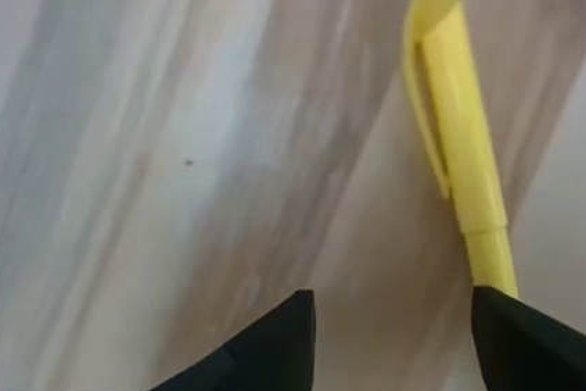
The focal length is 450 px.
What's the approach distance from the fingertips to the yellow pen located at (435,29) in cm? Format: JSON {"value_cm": 2.1}
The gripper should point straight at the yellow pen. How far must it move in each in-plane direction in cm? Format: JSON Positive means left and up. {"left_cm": -1.0, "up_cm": 6.4}
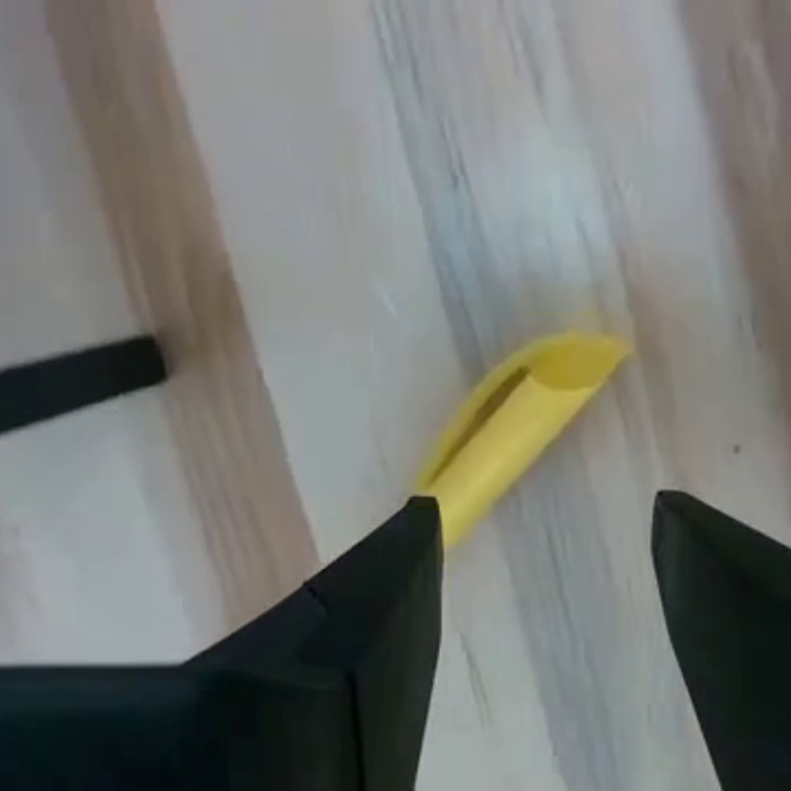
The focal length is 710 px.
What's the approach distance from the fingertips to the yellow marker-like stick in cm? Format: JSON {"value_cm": 3.0}
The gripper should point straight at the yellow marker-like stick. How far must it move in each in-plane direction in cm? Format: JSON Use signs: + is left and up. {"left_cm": 0.4, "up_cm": 0.7}
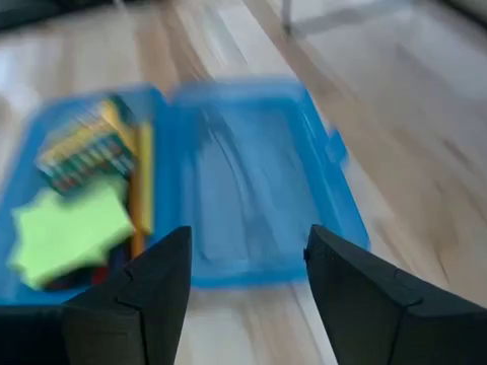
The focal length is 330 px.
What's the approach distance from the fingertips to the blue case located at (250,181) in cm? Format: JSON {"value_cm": 18.2}
